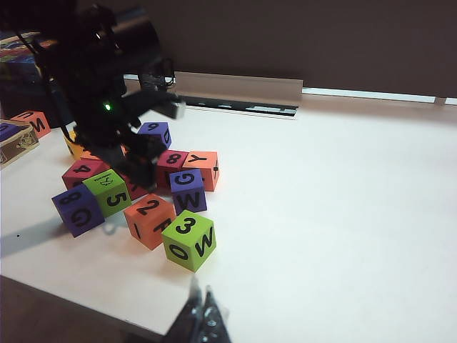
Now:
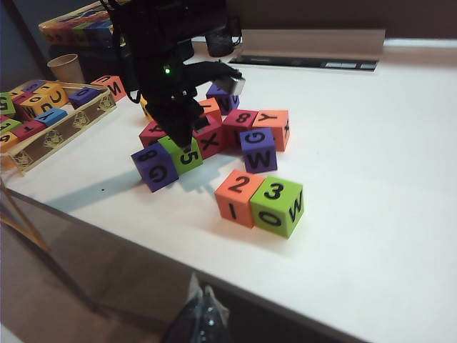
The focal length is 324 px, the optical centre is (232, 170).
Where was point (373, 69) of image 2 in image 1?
[293, 114]
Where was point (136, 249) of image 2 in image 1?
[54, 301]
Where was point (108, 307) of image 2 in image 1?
out of view
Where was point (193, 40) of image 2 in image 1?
[125, 77]
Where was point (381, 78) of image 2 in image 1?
[300, 123]
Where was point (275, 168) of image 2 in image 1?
[205, 209]
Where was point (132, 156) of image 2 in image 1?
[53, 198]
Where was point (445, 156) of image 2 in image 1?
[353, 194]
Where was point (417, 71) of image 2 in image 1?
[330, 117]
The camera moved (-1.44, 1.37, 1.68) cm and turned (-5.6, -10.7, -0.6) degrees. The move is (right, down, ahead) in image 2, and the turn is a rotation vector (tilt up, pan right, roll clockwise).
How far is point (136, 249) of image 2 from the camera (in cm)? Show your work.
Match in image 1: (54, 301)
Lens distortion: small
With the camera's turn undone = (54, 301) rotated by (5.6, 10.7, 0.6) degrees = (129, 256)
Shift in x = 129 − 136 = -7 px, too small to triangulate
Depth by eye ≈ 45.2 cm
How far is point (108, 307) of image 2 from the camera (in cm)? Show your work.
Match in image 1: out of view, so can't triangulate
Depth by eye ≈ 125.9 cm
